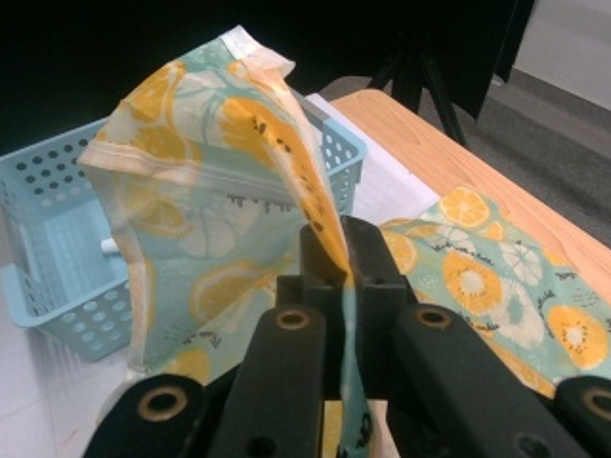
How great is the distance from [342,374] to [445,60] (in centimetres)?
142.8

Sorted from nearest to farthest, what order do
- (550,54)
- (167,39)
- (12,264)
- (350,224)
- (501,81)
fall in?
(350,224), (12,264), (167,39), (550,54), (501,81)

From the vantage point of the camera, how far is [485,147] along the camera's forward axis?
1.454 meters

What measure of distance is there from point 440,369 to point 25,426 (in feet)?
1.146

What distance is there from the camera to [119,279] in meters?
0.281

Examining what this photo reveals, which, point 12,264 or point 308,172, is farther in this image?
point 12,264

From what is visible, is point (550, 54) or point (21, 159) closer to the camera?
point (21, 159)

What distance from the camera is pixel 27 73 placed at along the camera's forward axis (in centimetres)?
91.7

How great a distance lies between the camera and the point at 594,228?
118.7 cm

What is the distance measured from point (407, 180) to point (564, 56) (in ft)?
4.726

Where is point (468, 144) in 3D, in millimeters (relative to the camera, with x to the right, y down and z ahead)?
(579, -302, 1478)

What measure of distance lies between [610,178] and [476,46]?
600 mm

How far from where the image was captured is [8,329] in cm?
35.1

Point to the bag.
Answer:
[210, 153]

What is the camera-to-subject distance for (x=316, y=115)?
392 mm

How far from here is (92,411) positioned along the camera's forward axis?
0.991ft

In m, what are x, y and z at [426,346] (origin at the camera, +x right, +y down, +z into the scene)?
(0.019, 0.018, 0.065)

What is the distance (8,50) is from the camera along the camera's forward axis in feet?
2.871
